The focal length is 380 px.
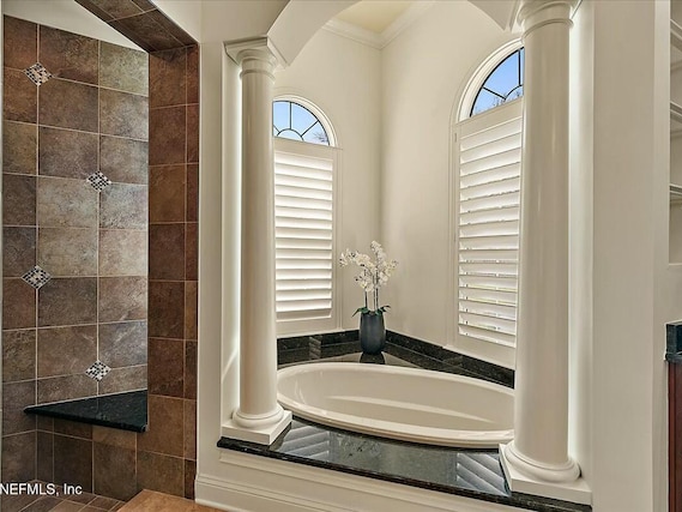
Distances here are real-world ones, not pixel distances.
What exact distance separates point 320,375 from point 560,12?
7.13 feet

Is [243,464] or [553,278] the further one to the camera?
[243,464]

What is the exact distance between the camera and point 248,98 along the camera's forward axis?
1.67 meters

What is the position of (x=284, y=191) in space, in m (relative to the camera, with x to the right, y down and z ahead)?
(-0.42, -0.48, 2.80)

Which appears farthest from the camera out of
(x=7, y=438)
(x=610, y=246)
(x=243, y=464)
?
(x=7, y=438)

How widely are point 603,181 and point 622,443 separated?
83 cm

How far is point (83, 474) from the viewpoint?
1.89 meters

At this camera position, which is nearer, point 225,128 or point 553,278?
point 553,278

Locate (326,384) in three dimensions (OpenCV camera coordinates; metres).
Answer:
(-0.10, 0.84, 2.47)

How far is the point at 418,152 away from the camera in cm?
275

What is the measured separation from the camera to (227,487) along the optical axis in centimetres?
165

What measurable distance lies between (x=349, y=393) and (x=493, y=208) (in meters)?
1.46

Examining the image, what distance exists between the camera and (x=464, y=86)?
7.97 ft

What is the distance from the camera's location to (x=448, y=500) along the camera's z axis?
1.36 metres

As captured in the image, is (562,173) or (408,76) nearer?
(562,173)

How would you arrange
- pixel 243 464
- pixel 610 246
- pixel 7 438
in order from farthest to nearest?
pixel 7 438
pixel 243 464
pixel 610 246

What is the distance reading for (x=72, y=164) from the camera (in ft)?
7.02

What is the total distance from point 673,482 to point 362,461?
39.4 inches

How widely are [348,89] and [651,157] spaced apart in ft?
7.61

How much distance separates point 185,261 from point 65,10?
5.59 feet

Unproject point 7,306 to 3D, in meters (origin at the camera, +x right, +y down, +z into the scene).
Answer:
(-1.79, 0.27, 1.99)

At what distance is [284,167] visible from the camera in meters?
2.82

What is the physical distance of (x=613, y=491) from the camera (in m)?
1.22
